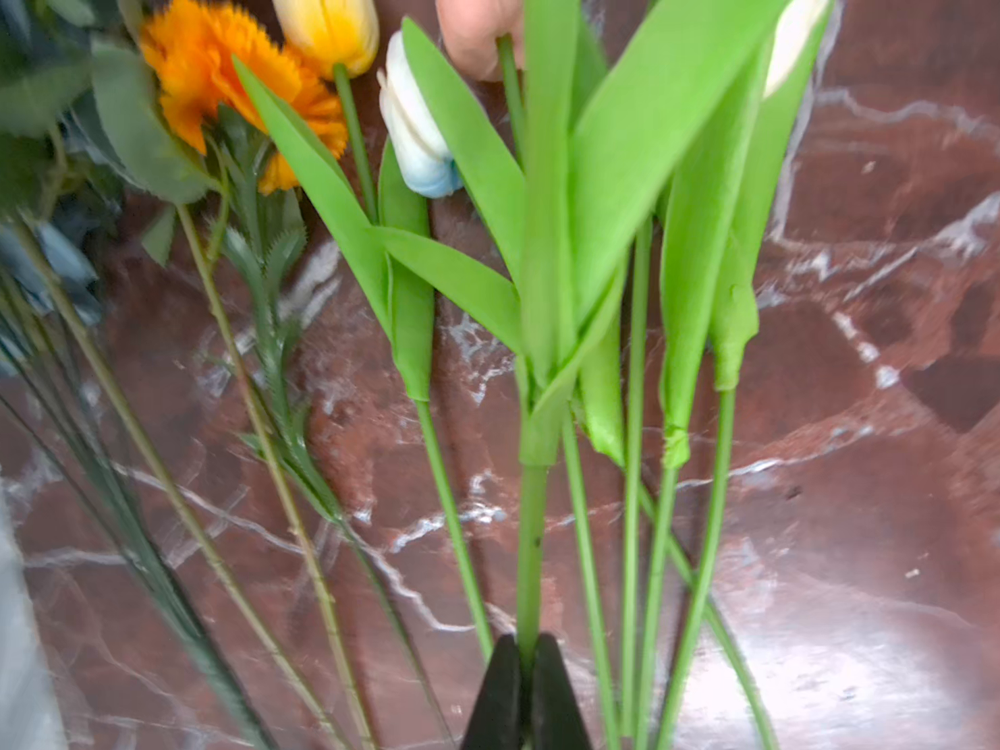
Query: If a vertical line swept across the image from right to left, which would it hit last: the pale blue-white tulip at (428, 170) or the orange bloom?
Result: the orange bloom
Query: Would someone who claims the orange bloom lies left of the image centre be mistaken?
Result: no
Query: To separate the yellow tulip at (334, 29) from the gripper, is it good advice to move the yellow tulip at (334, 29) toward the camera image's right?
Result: no
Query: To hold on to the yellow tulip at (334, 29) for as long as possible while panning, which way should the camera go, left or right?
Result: left
